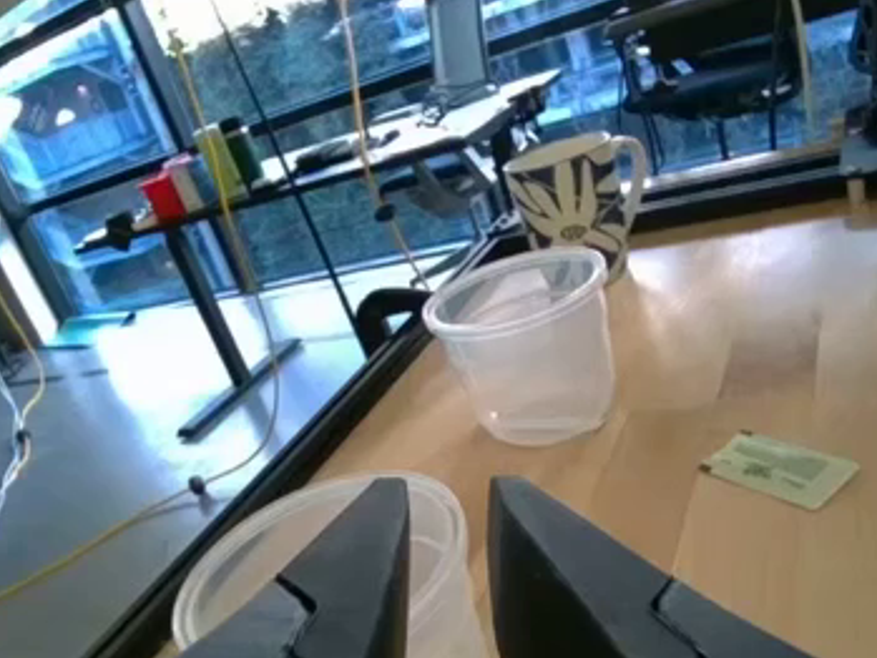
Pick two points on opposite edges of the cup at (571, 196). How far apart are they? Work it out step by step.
Actual size ≈ 10.3 cm
Endpoints: (507, 180), (634, 212)
Size in the image = √((634 − 507)² + (212 − 180)²) = 131 px
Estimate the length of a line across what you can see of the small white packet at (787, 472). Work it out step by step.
Actual size ≈ 5.6 cm
Endpoints: (717, 453), (838, 487)
Size in the image = √((838 − 717)² + (487 − 453)²) = 126 px
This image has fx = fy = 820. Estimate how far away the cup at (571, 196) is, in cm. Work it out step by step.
Distance = focal length × actual size / size in the image = 820 × 10.3 / 131 = 64.5 cm
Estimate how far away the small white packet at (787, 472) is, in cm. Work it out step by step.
Distance = focal length × actual size / size in the image = 820 × 5.6 / 126 = 36.4 cm
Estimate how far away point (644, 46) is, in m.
1.040
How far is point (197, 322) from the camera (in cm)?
440.3
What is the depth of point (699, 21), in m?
1.017
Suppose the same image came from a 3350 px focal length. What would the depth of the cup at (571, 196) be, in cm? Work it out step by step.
Distance = focal length × actual size / size in the image = 3350 × 10.3 / 131 = 263.4 cm
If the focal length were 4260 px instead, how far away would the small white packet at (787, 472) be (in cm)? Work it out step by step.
Distance = focal length × actual size / size in the image = 4260 × 5.6 / 126 = 189.3 cm
